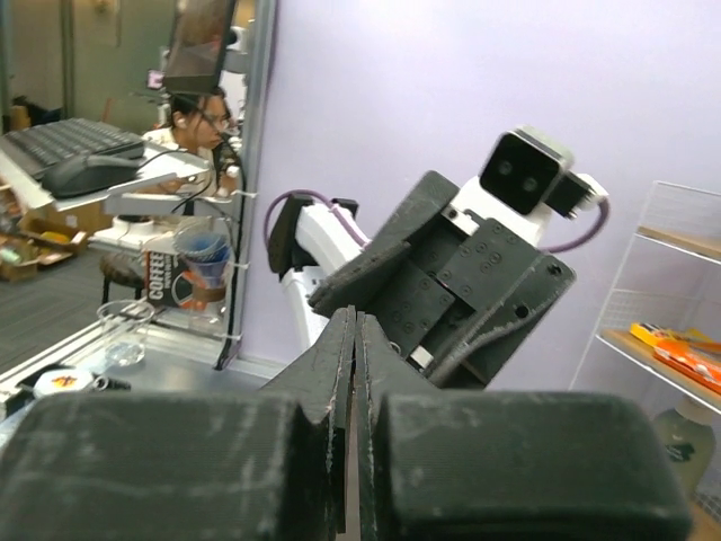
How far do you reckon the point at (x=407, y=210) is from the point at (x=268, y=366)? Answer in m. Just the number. 0.668
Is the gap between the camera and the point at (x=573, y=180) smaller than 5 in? No.
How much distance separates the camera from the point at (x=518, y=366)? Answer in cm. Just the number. 80.2
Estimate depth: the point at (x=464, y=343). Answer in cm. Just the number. 19.5
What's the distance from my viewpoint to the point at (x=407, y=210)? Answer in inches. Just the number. 10.0
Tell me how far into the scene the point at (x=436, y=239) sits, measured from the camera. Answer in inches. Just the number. 10.9
